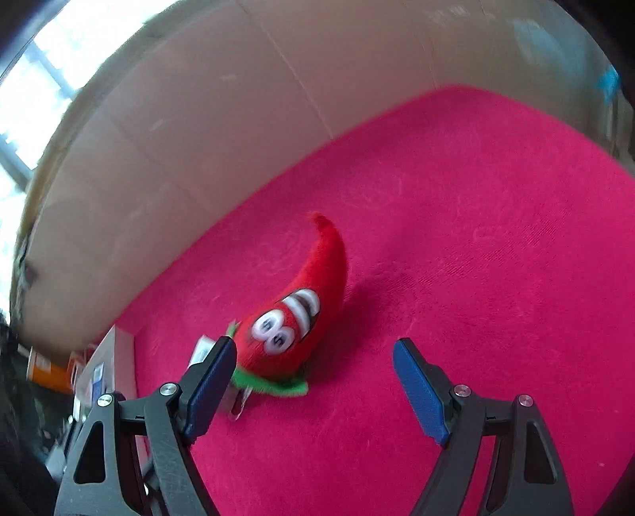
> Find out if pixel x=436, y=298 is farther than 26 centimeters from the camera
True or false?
false
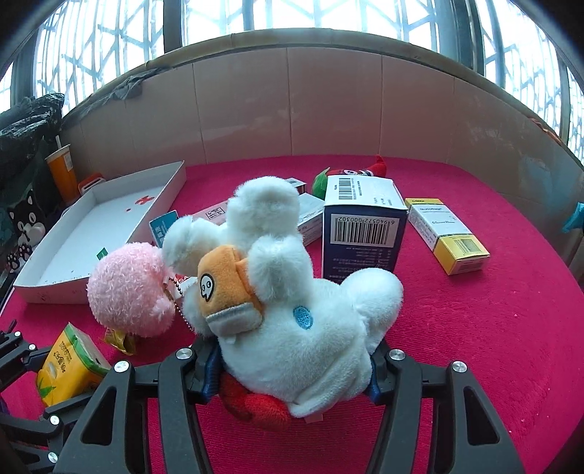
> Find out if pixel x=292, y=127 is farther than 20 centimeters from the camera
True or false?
true
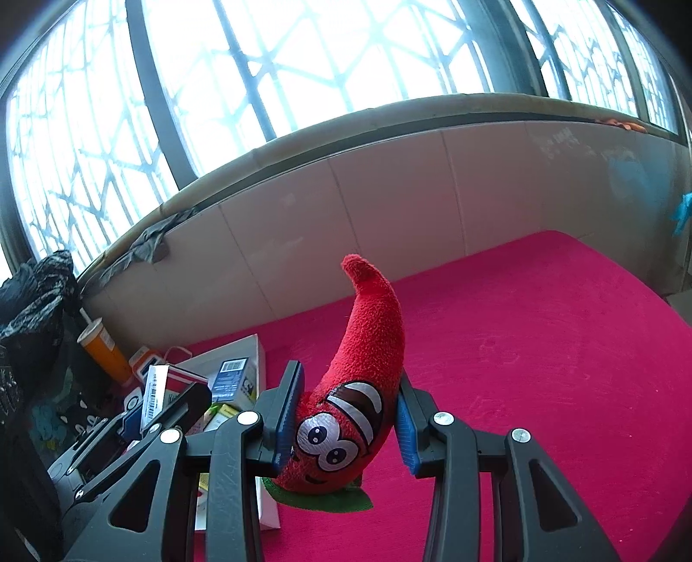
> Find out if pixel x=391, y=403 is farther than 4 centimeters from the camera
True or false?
true
